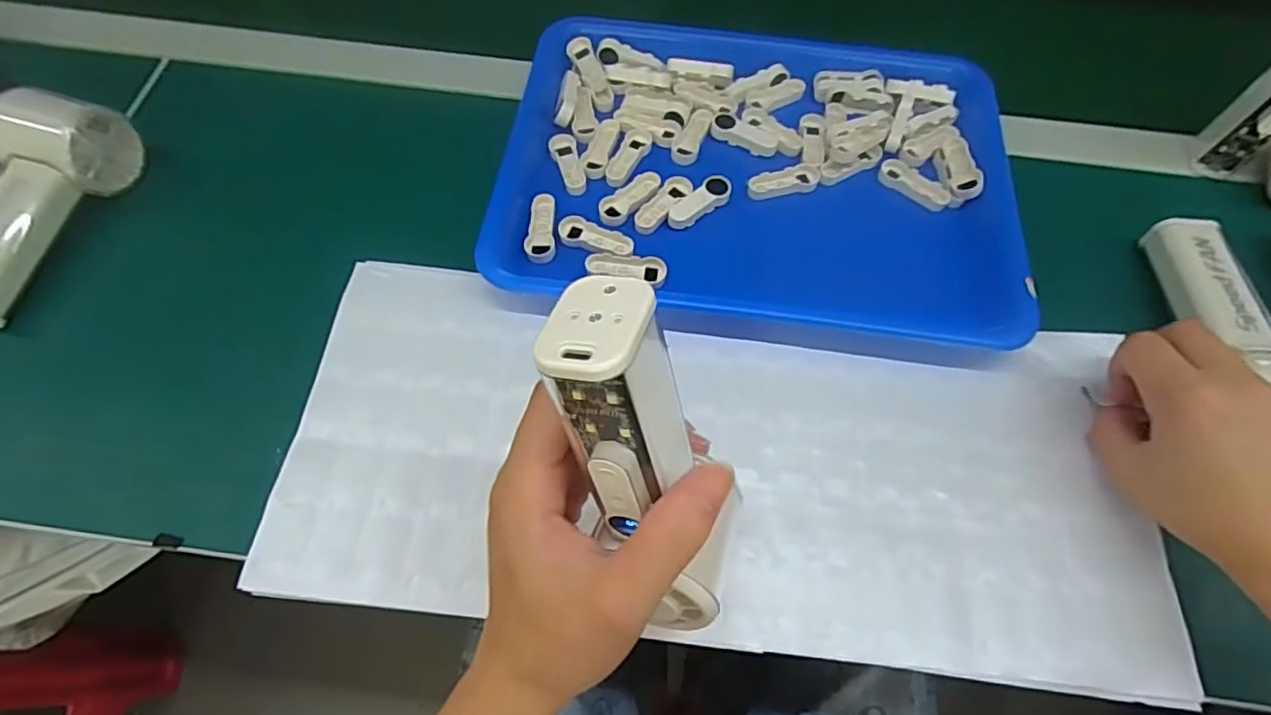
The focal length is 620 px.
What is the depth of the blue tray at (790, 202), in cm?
42.7
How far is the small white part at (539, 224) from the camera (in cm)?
40.5
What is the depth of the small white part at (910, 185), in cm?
42.9
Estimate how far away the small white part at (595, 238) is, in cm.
39.9
